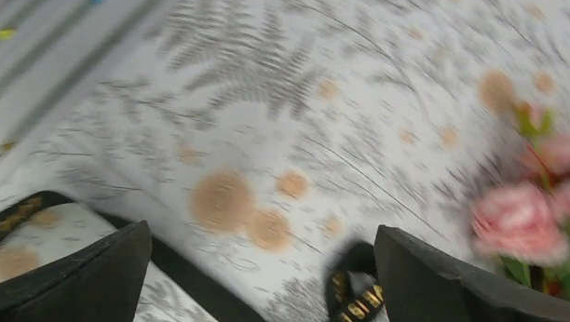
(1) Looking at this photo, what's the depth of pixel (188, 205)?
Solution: Roughly 28.2 cm.
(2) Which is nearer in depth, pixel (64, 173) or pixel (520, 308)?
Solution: Looks like pixel (520, 308).
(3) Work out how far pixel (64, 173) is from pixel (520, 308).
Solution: About 27.0 cm, straight-line.
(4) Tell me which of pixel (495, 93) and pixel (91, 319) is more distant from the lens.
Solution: Farther: pixel (495, 93)
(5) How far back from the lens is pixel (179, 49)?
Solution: 29.3 cm from the camera.
